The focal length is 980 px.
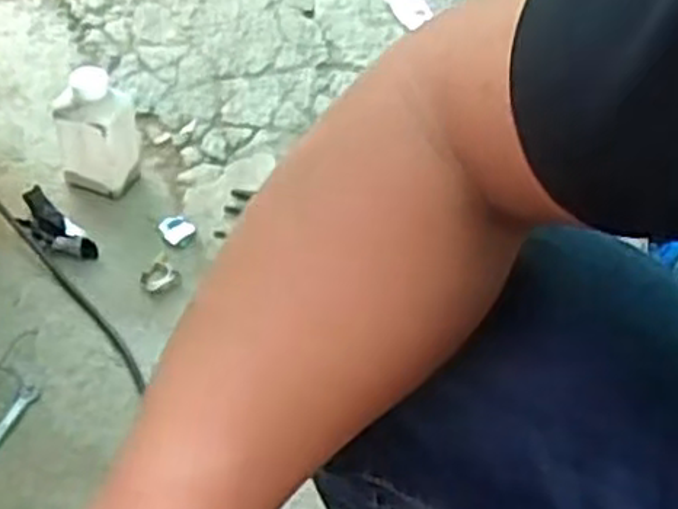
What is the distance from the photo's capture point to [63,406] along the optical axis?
0.95 metres

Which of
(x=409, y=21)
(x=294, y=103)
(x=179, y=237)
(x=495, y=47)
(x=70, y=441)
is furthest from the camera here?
(x=409, y=21)

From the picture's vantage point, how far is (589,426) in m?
0.42

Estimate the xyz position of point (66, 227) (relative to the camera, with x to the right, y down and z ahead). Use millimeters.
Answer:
(-302, -30, 1072)

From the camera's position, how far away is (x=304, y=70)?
1.29 metres

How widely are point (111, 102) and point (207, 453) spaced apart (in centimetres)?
78.7

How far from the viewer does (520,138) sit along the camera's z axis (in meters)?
0.31

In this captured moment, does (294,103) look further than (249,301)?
Yes

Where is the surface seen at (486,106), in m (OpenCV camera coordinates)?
(0.047, -0.047, 0.314)

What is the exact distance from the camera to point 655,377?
1.425ft

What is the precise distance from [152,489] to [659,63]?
214 mm

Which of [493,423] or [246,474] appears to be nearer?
[246,474]

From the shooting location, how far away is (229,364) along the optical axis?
1.117 ft

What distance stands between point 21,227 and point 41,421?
10.08 inches

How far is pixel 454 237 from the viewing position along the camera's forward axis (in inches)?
13.32

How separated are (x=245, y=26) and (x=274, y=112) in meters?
0.18

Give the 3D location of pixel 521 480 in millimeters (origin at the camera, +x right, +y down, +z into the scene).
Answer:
(80, 99, 429)

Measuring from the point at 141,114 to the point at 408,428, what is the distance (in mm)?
889

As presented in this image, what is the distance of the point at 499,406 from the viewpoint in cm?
41.6

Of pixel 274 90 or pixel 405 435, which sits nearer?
pixel 405 435

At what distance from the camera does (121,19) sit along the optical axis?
1.36m

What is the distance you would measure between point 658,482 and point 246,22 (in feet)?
3.43

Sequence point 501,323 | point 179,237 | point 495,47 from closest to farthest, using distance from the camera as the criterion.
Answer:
1. point 495,47
2. point 501,323
3. point 179,237
